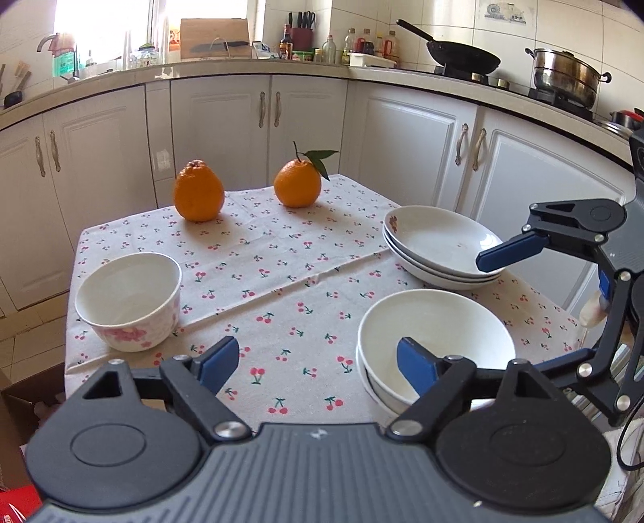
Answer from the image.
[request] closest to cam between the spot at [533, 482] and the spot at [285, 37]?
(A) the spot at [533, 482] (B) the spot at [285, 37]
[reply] (A)
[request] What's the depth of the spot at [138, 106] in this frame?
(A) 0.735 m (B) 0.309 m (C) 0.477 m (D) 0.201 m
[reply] (A)
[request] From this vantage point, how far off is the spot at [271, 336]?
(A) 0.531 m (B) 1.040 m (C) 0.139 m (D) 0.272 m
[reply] (D)
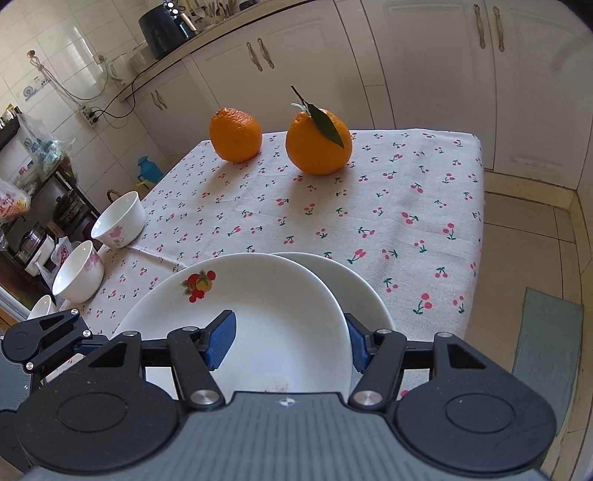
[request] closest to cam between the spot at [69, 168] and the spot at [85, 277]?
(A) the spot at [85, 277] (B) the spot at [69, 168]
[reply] (A)
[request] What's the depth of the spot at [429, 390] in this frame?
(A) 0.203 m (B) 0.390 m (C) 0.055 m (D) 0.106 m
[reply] (C)
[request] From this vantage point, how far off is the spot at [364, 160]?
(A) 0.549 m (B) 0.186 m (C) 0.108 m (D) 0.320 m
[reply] (D)
